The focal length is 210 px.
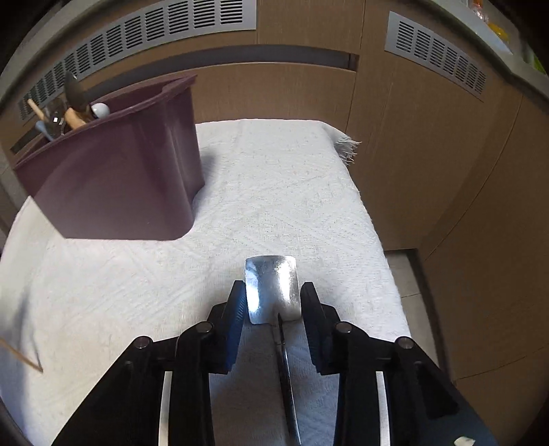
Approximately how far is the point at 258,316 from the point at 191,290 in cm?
4.7

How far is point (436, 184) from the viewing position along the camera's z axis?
40.8cm

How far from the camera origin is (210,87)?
0.250 meters

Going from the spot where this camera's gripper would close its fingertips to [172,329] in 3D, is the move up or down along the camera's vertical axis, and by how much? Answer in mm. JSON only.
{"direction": "down", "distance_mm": 22}

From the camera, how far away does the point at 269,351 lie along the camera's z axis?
10.5 cm

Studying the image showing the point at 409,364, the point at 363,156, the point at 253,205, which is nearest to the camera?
the point at 409,364

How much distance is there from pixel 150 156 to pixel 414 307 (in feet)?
2.697

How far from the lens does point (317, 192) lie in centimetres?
18.5

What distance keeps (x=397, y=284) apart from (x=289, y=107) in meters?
0.679

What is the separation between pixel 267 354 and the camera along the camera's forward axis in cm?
10.4

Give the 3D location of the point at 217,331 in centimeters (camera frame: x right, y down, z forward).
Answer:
(-2.3, 4.1, 7.9)

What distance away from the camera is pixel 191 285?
0.420ft

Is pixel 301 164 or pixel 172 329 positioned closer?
pixel 172 329

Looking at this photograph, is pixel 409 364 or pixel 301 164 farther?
pixel 301 164

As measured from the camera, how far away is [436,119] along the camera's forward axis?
10.88 inches

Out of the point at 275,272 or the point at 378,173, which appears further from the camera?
the point at 378,173

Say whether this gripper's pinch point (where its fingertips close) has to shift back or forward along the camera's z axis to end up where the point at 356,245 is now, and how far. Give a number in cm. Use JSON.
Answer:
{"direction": "forward", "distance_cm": 2.2}

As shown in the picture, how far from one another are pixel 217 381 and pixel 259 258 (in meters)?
0.076

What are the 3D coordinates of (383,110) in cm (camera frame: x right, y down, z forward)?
(18.8, -20.9, 28.2)

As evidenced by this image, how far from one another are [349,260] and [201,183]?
0.469 feet

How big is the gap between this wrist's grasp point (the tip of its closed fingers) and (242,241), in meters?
0.044

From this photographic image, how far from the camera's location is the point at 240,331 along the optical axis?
9.4cm

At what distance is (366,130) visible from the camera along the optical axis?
31.5cm

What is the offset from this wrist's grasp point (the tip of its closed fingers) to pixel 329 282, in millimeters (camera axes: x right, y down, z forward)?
(36, -4, 3)

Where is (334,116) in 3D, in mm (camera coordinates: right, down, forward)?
(100, -190, 297)

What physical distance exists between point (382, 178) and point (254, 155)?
1.024 feet

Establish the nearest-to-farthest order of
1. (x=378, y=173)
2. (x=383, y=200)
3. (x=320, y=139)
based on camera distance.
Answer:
(x=320, y=139), (x=378, y=173), (x=383, y=200)
